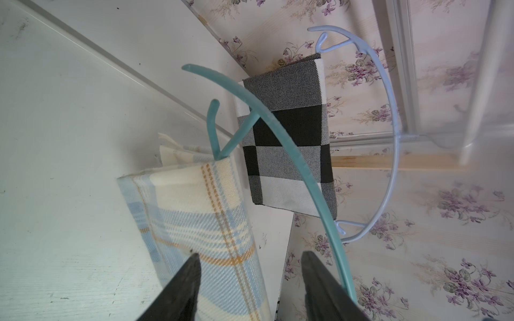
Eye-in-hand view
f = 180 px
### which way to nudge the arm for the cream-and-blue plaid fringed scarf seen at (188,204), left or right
left

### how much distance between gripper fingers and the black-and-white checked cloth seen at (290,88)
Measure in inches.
12.5 in

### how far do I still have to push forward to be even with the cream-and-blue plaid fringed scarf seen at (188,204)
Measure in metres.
0.053 m

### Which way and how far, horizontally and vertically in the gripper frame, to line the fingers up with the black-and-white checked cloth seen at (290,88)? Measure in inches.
right: 2.8 in, up: 1.7 in

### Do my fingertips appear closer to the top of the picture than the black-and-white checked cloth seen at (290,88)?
no

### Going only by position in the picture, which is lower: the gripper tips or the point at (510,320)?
the point at (510,320)

